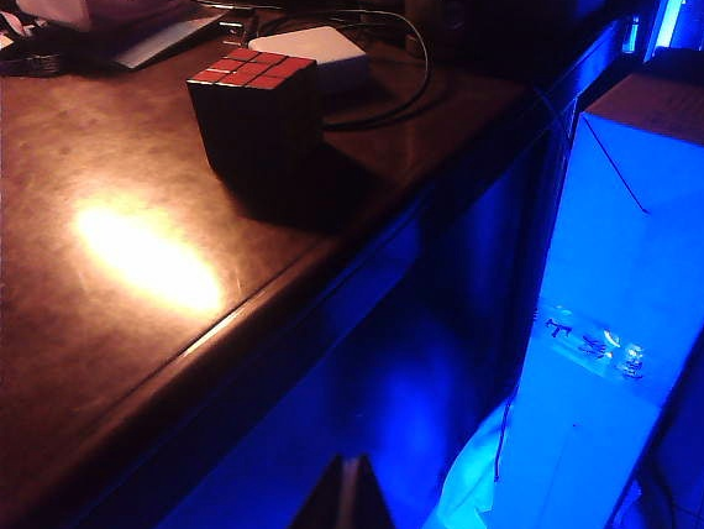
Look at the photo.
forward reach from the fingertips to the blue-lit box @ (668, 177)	26.0 cm
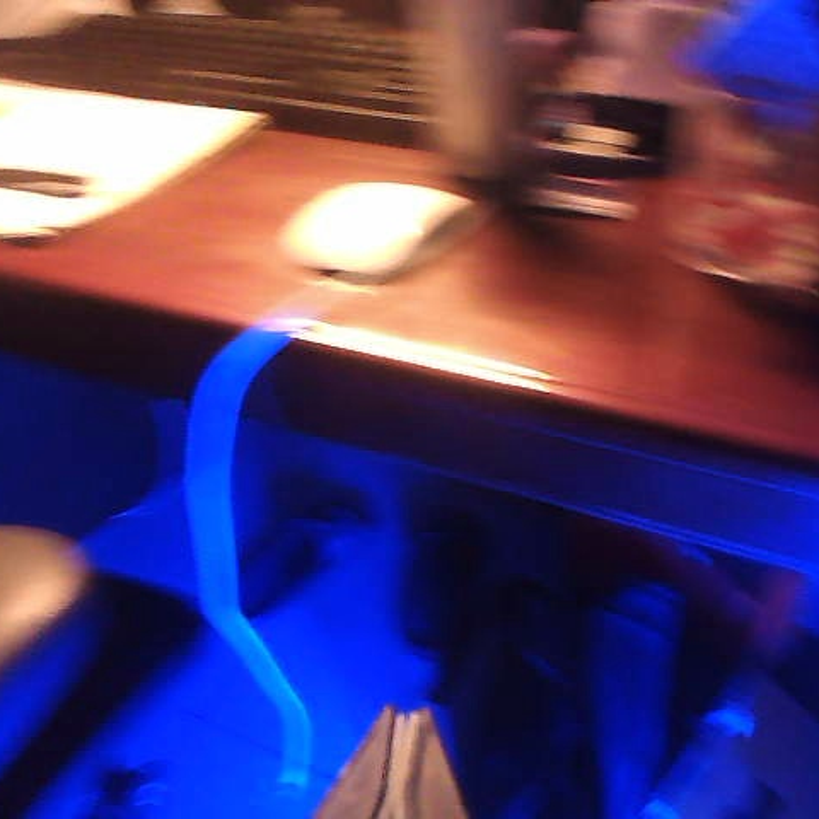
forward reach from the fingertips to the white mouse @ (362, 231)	36.7 cm
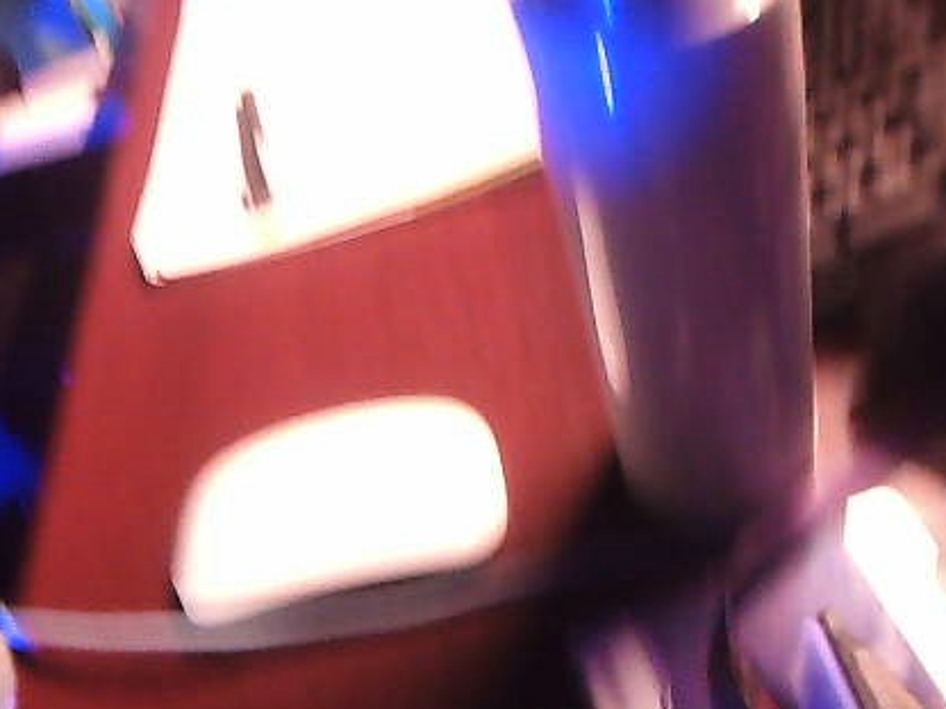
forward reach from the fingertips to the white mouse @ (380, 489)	18.8 cm
